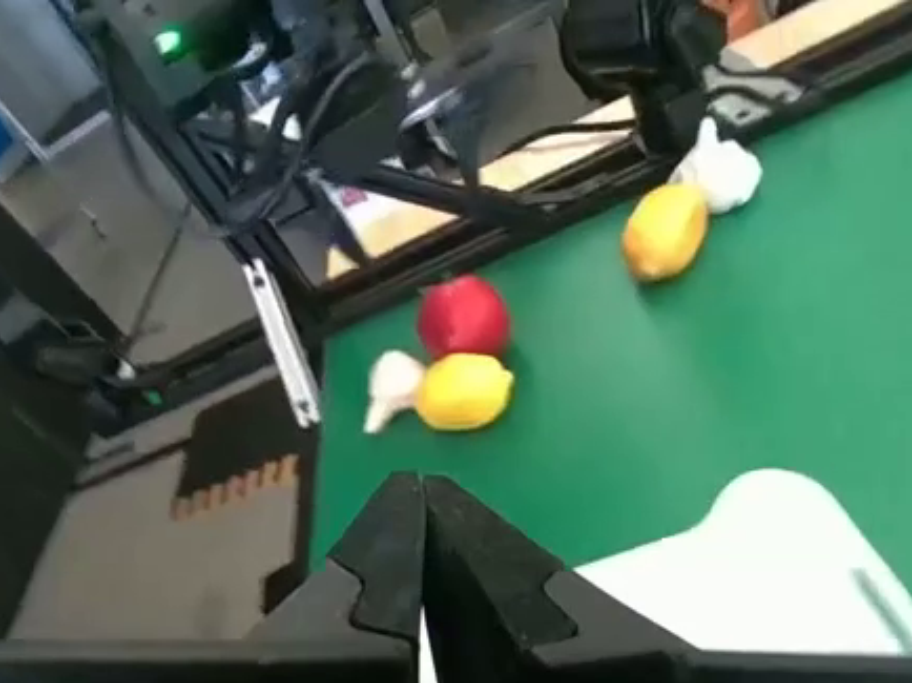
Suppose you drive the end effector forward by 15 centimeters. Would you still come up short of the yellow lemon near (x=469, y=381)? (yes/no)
yes
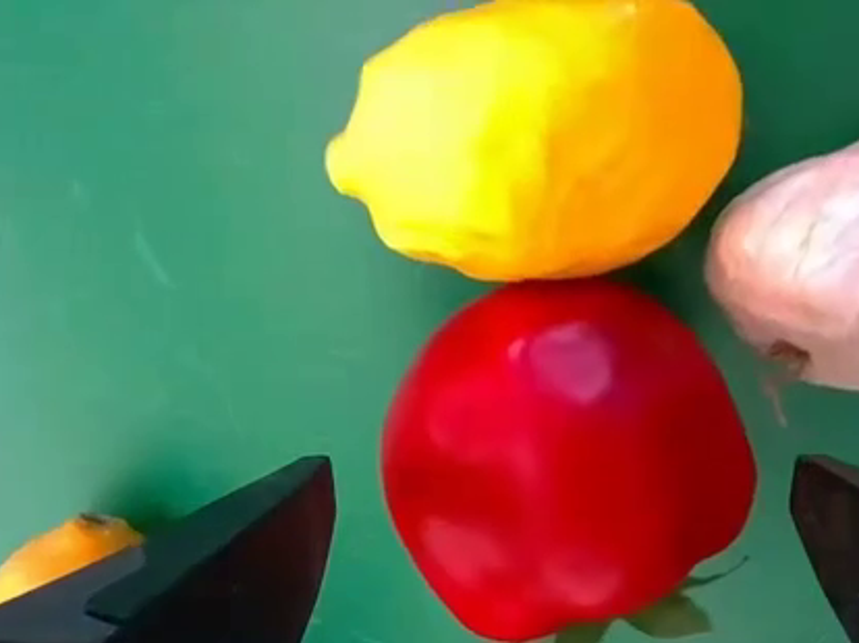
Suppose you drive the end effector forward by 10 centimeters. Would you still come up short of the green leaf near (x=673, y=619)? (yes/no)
no
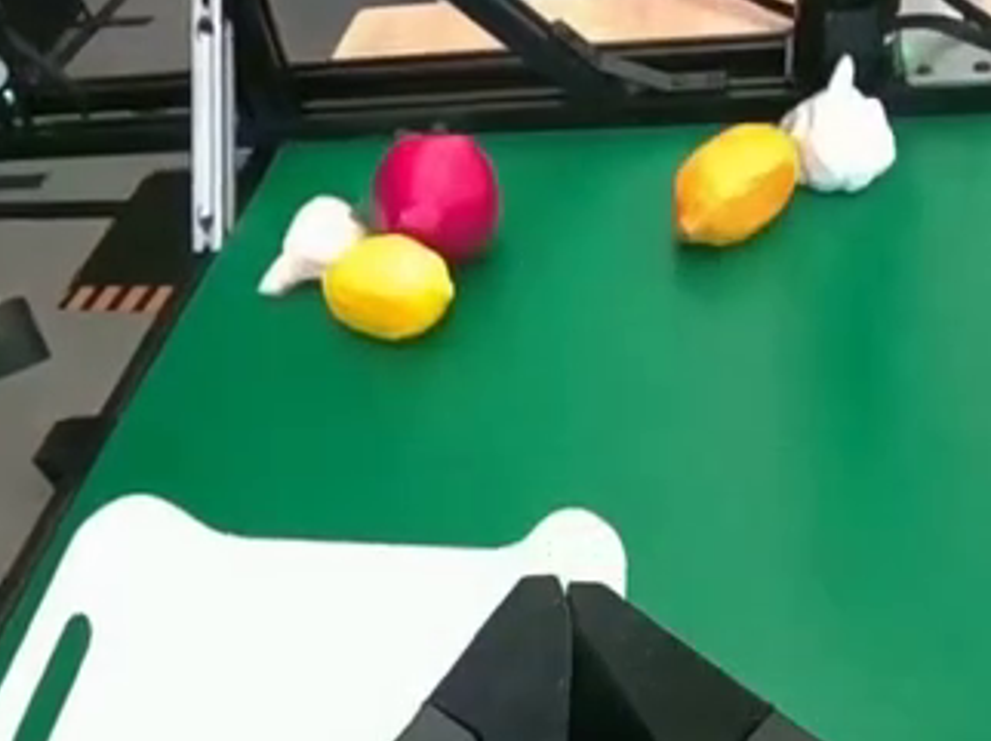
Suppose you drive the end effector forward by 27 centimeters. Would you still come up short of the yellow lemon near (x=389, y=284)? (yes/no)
yes
